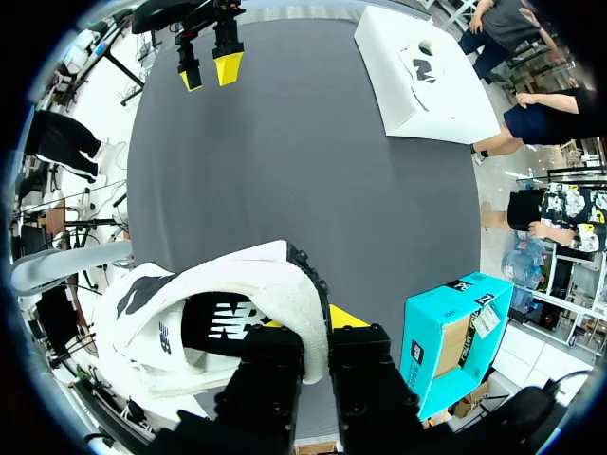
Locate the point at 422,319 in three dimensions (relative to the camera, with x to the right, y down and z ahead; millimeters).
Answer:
(230, 190, 365)

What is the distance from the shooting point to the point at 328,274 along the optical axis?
413mm

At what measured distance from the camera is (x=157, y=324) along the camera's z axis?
0.087 metres

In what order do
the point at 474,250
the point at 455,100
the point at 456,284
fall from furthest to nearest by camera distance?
the point at 474,250
the point at 456,284
the point at 455,100

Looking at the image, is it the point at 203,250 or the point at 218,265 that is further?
the point at 203,250

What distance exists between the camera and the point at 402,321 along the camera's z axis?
0.447 meters

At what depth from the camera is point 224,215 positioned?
0.376m

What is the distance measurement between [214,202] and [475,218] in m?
0.685

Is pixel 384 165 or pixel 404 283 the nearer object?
pixel 384 165

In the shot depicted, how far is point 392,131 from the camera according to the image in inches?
14.73

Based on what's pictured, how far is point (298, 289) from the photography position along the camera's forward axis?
0.306 feet

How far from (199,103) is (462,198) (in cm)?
72.7

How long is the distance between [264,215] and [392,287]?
0.329 m

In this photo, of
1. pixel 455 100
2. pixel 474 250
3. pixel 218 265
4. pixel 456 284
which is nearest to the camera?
pixel 218 265

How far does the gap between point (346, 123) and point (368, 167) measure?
111 millimetres

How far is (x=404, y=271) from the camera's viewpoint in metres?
0.434

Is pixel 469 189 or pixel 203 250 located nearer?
pixel 203 250

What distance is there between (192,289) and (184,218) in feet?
1.184

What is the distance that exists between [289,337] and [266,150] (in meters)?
0.378

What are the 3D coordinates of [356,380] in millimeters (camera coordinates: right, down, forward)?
(15, 57, 61)

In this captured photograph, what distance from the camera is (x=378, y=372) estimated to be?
0.064m

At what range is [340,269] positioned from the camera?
1.359ft

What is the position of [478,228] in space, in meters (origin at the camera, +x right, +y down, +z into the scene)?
(0.484, -0.014, 0.458)
